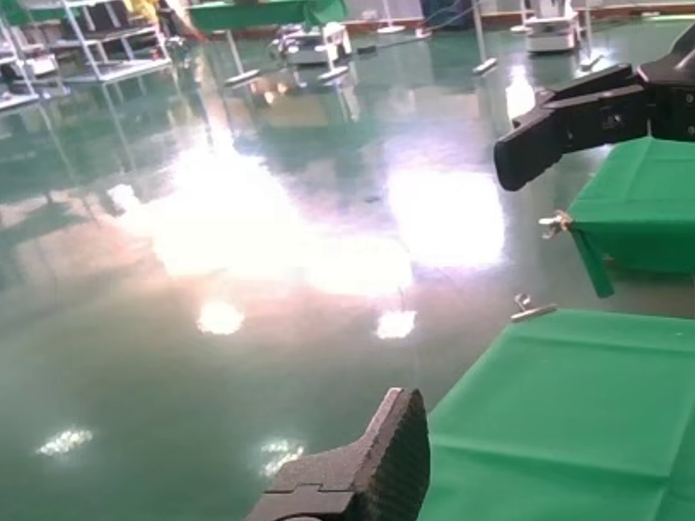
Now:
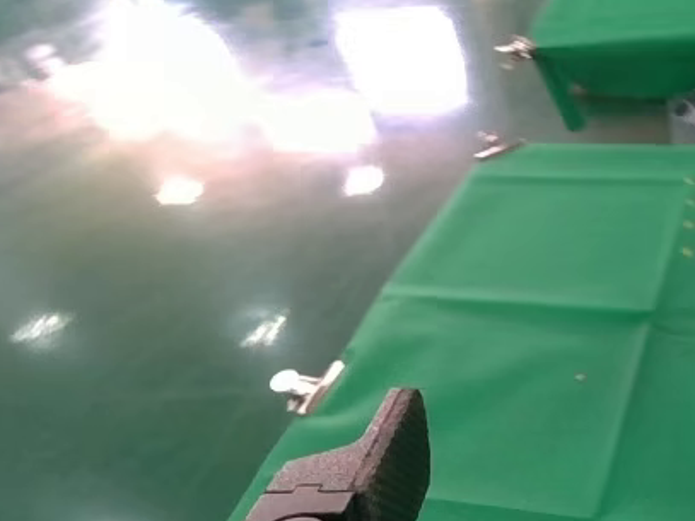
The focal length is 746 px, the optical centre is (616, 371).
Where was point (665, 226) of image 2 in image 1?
[684, 394]
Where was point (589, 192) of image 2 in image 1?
[614, 356]
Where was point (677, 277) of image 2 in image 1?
[693, 444]
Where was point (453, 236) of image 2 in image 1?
[480, 388]
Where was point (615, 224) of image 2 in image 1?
[636, 389]
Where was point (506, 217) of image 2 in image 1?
[532, 374]
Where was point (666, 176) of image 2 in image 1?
[688, 347]
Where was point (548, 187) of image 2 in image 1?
[575, 348]
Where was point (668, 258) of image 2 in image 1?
[685, 425]
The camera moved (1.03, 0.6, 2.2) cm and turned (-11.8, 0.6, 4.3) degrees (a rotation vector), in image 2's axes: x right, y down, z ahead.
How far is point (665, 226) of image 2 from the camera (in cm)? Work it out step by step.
Same point in image 1: (684, 394)
Lens distortion: small
Corrected for the turn = (684, 394) rotated by (11.8, -0.6, -4.3) degrees = (673, 234)
Shift in x = 673 − 665 = 8 px, too small to triangulate
Estimated depth ≈ 88.6 cm
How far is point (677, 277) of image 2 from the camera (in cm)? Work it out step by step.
Same point in image 1: (693, 444)
Lens distortion: small
Corrected for the turn = (693, 444) rotated by (11.8, -0.6, -4.3) degrees = (685, 284)
Shift in x = 685 − 677 = 8 px, too small to triangulate
Estimated depth ≈ 82.1 cm
